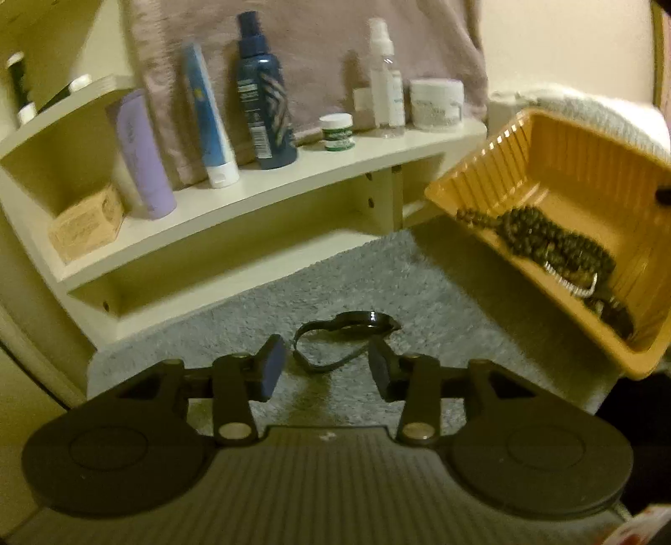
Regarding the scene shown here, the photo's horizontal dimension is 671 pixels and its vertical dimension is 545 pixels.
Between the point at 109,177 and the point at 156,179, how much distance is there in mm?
83

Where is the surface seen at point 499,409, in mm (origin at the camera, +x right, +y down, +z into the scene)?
(42, 35, 62)

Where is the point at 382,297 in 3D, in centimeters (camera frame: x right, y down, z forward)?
(4.6, 2.6, 26.0)

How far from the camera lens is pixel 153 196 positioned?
228 millimetres

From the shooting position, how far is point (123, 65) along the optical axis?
198 mm

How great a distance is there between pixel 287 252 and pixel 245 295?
0.078 meters

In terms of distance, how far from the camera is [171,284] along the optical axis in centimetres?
32.8

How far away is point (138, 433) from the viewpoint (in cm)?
5.3

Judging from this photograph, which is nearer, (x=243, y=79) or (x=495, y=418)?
(x=495, y=418)

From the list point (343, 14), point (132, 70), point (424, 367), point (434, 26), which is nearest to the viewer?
point (424, 367)

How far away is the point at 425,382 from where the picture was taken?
8.2cm

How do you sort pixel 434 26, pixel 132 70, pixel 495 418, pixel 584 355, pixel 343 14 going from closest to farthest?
pixel 495 418, pixel 584 355, pixel 132 70, pixel 343 14, pixel 434 26

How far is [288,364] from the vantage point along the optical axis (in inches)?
8.71

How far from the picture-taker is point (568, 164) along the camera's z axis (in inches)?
10.75

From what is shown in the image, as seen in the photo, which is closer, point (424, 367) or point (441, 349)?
point (424, 367)

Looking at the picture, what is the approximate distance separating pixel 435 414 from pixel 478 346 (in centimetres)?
16.5

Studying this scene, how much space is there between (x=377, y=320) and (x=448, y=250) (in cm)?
12.4

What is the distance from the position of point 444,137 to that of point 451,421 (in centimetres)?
26.8

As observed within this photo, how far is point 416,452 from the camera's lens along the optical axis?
53 mm

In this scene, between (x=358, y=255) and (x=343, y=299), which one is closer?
(x=343, y=299)

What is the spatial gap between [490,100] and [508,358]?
17.23 inches

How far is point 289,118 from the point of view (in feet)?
0.848

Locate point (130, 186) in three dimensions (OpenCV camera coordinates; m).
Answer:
(-0.198, -0.080, 0.262)
